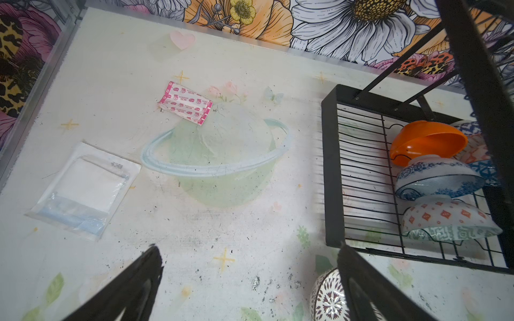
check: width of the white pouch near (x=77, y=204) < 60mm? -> No.
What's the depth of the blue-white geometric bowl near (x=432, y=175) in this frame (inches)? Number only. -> 11.7
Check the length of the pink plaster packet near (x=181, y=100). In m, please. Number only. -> 0.088
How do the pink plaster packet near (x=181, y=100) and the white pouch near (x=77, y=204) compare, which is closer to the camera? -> white pouch
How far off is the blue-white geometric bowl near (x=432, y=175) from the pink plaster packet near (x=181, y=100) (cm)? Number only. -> 45.6
